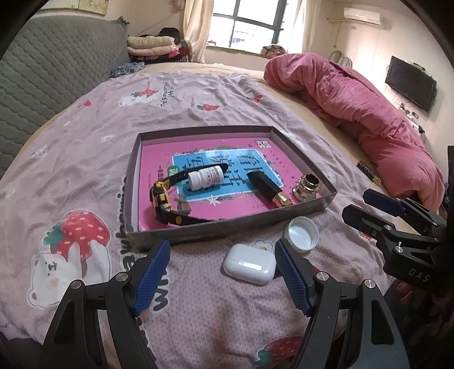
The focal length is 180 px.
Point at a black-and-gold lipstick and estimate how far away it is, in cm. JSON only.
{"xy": [268, 187], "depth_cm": 24.3}
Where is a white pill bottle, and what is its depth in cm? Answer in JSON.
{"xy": [205, 177], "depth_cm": 23.7}
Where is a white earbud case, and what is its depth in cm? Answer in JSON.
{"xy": [250, 264], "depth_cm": 18.1}
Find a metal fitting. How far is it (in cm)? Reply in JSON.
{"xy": [307, 187], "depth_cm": 24.4}
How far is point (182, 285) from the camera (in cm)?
16.3
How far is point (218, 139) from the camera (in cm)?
36.0
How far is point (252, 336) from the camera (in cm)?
13.4
